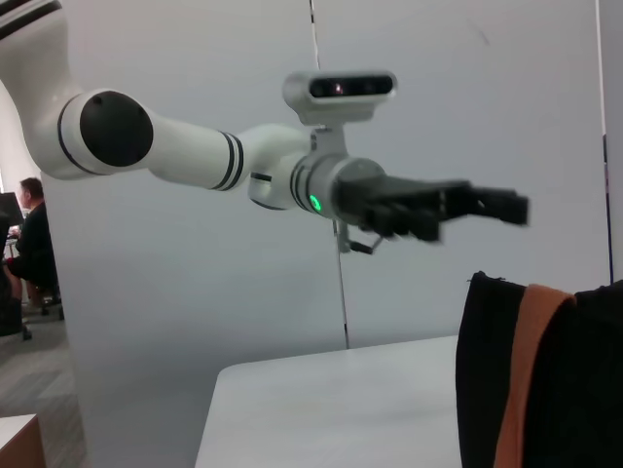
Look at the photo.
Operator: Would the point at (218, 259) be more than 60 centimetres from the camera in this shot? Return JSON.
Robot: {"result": true}
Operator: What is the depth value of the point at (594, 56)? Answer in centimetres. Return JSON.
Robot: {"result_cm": 86.0}
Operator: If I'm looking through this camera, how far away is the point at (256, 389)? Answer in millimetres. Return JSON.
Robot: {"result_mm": 756}
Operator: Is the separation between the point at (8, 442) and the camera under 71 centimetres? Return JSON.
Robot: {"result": false}
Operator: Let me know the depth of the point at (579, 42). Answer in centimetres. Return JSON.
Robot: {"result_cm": 85.5}
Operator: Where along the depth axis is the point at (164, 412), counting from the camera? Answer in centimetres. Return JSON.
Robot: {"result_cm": 86.9}
